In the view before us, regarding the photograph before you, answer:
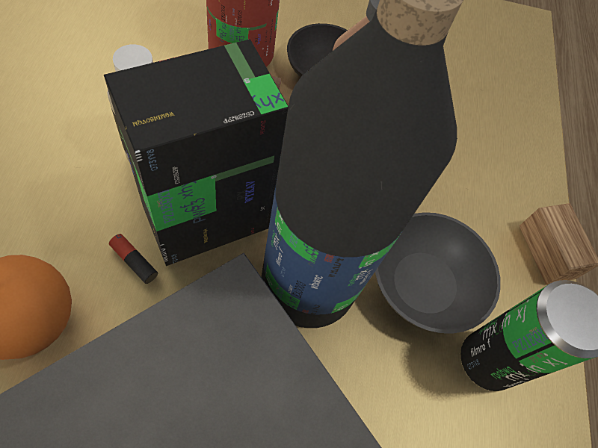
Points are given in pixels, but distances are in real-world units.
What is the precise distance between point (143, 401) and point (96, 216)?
204 mm

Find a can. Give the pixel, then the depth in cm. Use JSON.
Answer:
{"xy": [534, 337], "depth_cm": 34.0}

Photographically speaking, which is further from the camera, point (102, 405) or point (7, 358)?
point (7, 358)

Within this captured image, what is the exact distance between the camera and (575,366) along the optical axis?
18.08 inches

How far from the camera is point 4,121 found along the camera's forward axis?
0.503 m

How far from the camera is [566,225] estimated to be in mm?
479

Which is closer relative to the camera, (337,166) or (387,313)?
(337,166)

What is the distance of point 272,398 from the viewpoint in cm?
34.0

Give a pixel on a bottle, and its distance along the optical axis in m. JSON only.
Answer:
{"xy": [359, 157], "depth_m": 0.231}

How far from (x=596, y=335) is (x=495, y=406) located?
13.7 centimetres

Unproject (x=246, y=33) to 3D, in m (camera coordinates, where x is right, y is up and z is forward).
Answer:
(-0.053, 0.191, 0.511)

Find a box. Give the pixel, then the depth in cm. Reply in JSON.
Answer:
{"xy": [202, 145], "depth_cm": 32.3}

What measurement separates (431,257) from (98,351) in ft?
0.996

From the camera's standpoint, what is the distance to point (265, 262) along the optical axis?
407mm

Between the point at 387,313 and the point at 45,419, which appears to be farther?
the point at 387,313

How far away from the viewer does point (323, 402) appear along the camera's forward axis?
1.123 ft

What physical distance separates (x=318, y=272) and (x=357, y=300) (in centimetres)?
14.0

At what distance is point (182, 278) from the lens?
1.480 feet

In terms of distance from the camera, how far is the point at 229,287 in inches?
14.62

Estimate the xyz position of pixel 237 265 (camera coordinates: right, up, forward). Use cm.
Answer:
(-4.6, -3.1, 38.0)

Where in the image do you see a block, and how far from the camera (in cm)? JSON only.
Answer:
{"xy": [558, 243], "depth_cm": 46.9}
